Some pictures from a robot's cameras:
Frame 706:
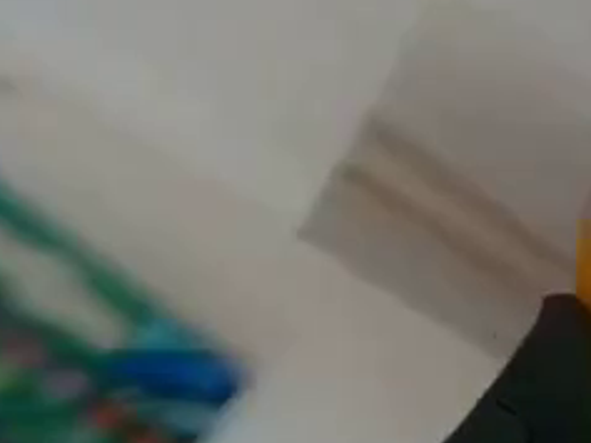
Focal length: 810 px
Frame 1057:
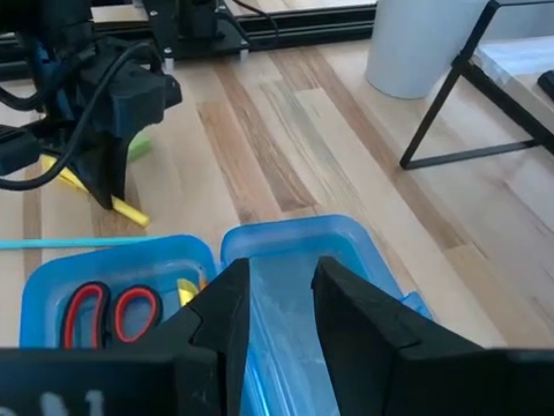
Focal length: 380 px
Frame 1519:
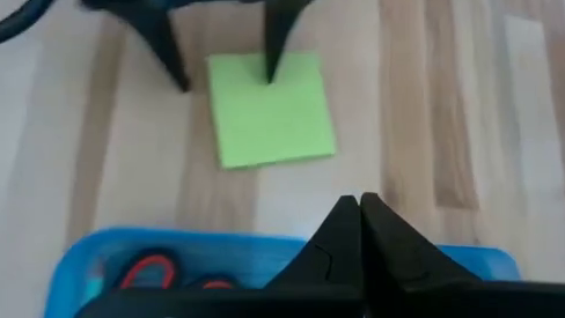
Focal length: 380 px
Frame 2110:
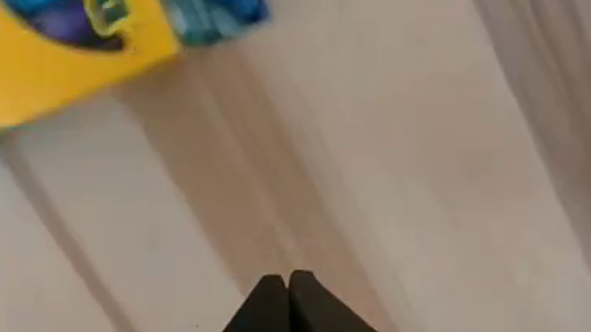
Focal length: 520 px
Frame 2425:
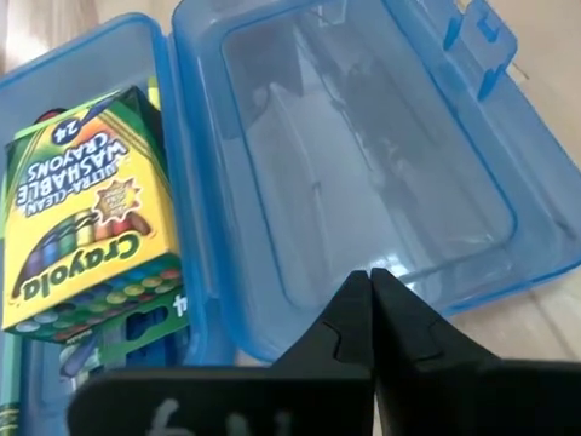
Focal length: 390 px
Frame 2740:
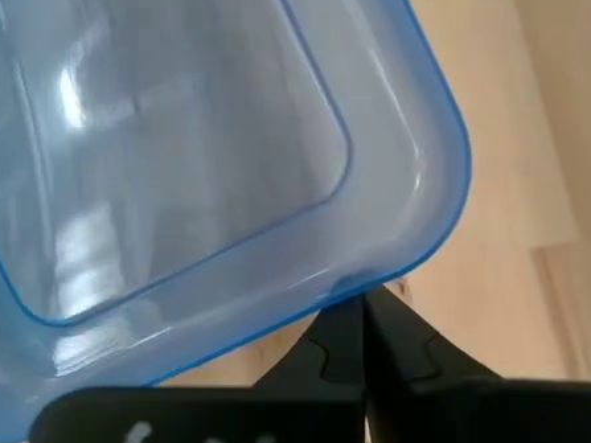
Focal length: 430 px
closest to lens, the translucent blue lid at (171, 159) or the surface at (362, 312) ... the surface at (362, 312)
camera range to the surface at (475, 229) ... 0.160 meters
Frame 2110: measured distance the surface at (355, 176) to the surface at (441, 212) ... 0.024 meters
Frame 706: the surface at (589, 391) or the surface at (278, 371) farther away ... the surface at (278, 371)
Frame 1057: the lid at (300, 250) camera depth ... 0.346 meters
